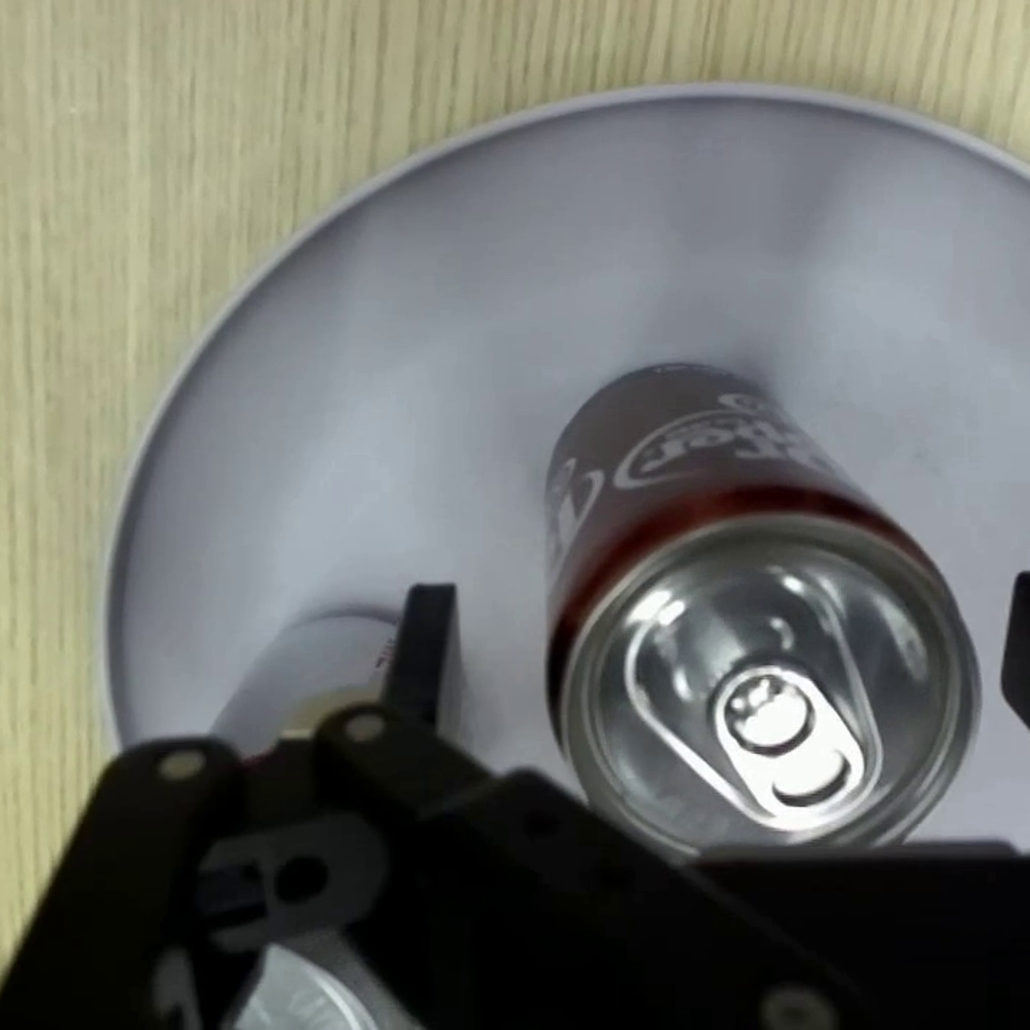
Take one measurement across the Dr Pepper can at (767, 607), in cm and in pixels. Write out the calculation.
Actual size ≈ 5.4 cm
Edge pixels: (548, 609), (955, 606)
Size in the image = √((955 - 548)² + (609 - 606)²) = 407 px
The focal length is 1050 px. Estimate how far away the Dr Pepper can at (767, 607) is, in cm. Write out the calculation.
Depth = focal length · actual size / size in the image = 1050 · 5.4 / 407 = 13.9 cm
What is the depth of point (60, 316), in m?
0.23
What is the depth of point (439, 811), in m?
0.10
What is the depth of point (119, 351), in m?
0.23
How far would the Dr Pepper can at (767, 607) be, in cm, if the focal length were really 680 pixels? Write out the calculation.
Depth = focal length · actual size / size in the image = 680 · 5.4 / 407 = 9.0 cm
